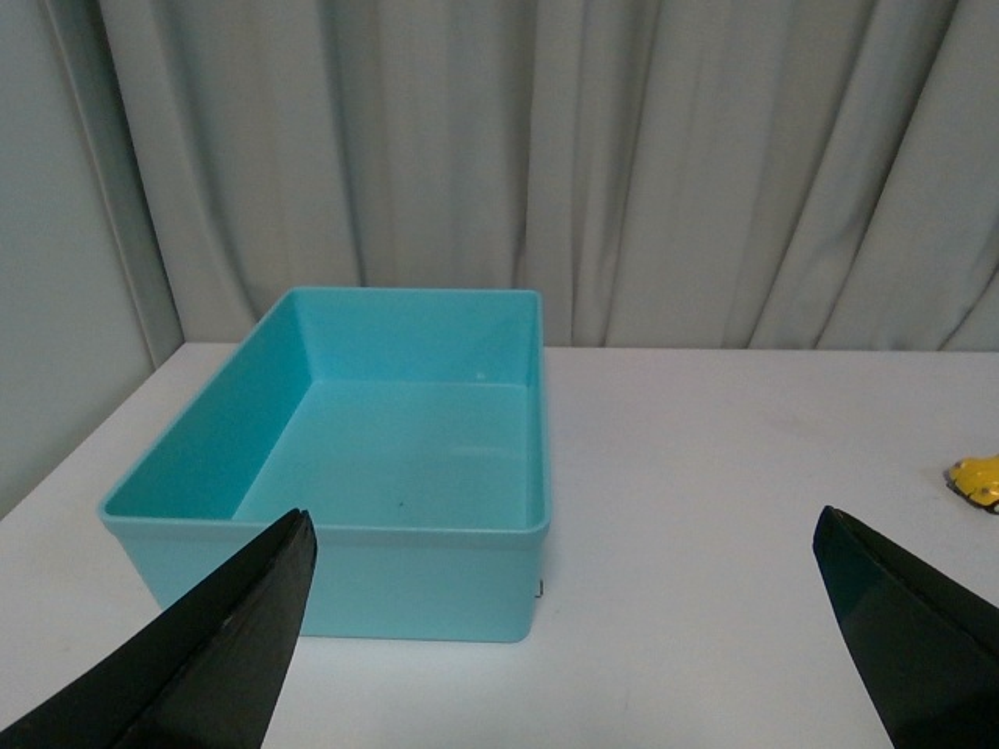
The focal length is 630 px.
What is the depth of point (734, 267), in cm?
62.3
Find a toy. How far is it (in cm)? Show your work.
Pixel: (977, 476)
Edges: (971, 457), (971, 503)
Size in the image = 503 − 457 = 46 px
Actual size ≈ 3.8 cm
Depth = focal length × actual size ÷ size in the image = 630 × 3.8 ÷ 46 = 52.0 cm
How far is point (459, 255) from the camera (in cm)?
61.6
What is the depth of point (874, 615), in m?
0.087
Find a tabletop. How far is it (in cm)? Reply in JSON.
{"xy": [701, 515], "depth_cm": 47.4}
